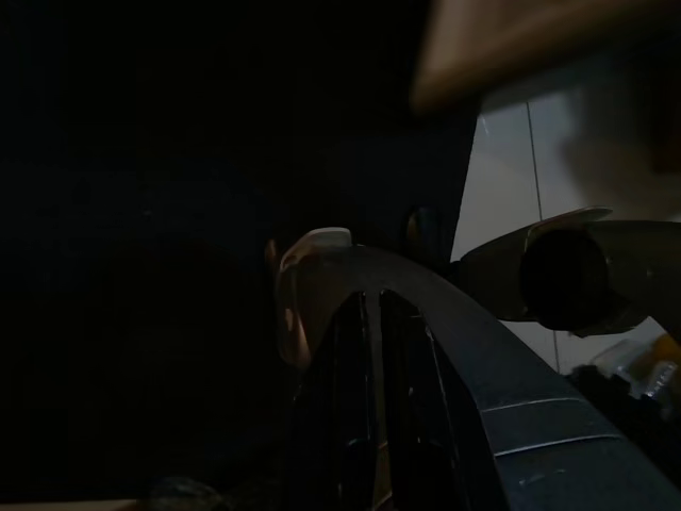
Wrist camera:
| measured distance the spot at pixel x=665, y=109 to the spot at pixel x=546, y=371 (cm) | 94.0 |
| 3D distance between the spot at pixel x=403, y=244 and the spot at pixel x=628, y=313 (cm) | 36.4 |
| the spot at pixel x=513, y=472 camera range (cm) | 10.4 |
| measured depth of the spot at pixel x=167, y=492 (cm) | 52.9 |
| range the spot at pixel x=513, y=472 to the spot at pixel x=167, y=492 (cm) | 55.2 |
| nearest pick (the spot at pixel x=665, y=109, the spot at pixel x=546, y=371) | spot at pixel x=546, y=371 |
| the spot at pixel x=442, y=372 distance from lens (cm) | 8.4 |
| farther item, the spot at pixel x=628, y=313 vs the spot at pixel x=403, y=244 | spot at pixel x=403, y=244 |
